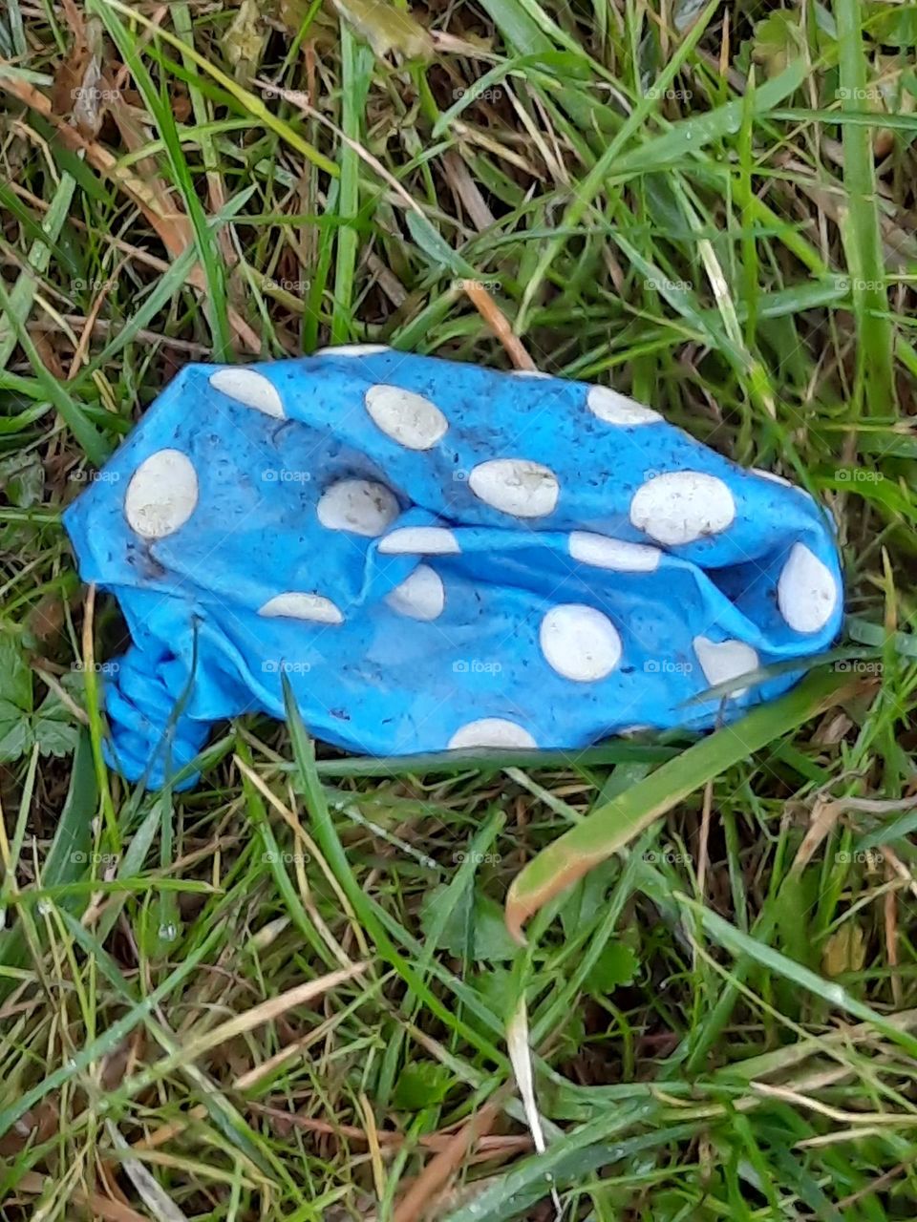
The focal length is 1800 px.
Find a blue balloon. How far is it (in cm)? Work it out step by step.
Pixel: (437, 565)
Edge pixels: (77, 546), (835, 577)
Size in the image = sqrt((835 - 77)^2 + (577 - 546)^2) = 759 px
True size ≈ 10.0 cm
Depth = focal length * true size / size in the image = 1800 * 10.0 / 759 = 23.7 cm
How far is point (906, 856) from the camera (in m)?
0.232
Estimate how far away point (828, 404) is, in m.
0.240
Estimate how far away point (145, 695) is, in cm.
23.9
